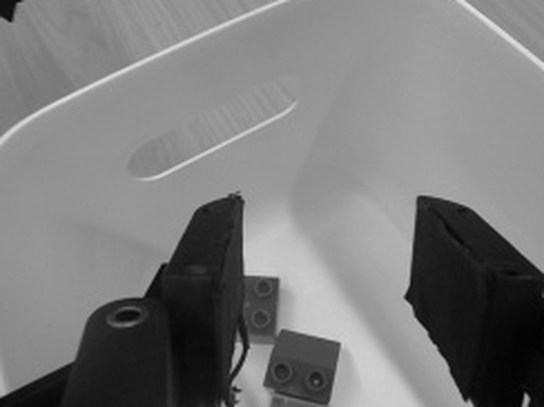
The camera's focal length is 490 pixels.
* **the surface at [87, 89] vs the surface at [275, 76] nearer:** the surface at [87, 89]
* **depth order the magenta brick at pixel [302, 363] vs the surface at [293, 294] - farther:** the surface at [293, 294]
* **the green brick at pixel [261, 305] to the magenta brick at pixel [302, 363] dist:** 3.6 cm
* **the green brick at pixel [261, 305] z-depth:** 24.7 cm
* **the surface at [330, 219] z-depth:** 28.8 cm
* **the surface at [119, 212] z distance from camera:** 21.4 cm
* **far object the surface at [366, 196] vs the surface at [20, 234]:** the surface at [366, 196]
